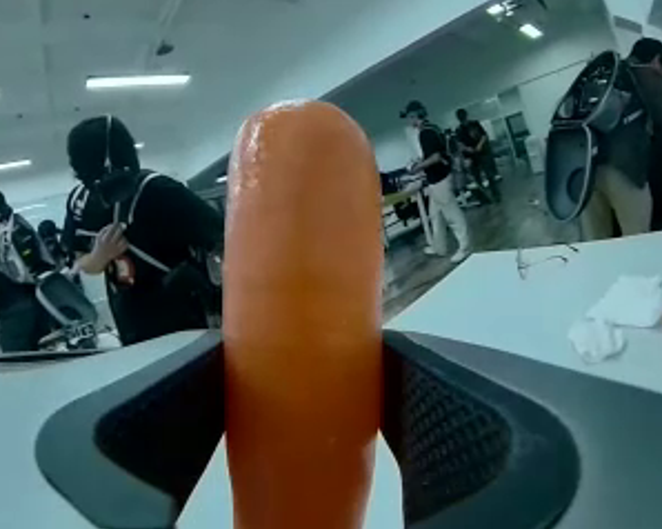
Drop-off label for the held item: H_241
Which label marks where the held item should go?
The held item should go to H_241.

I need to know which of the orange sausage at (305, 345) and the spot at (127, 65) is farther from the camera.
spot at (127, 65)

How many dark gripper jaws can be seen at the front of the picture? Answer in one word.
Two

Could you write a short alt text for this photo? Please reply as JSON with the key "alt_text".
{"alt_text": "A gripper holds up an orange, sausage-like object above a white table, with people standing in a large room behind it."}

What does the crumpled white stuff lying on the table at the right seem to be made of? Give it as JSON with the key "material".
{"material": "paper tissue"}

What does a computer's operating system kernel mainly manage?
Hardware resources and running programs

